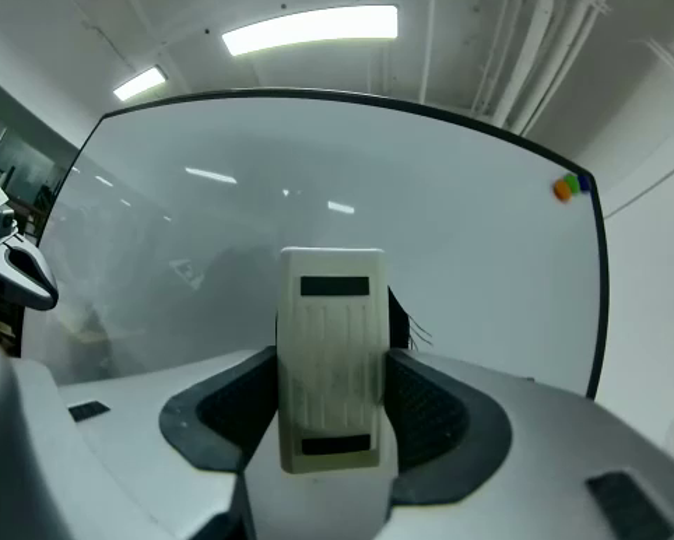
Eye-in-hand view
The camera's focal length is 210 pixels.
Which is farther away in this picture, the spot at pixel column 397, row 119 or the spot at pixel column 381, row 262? The spot at pixel column 397, row 119.
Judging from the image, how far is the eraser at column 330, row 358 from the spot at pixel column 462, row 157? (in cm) Around 26.0 cm.
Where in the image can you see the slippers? Slippers not found.
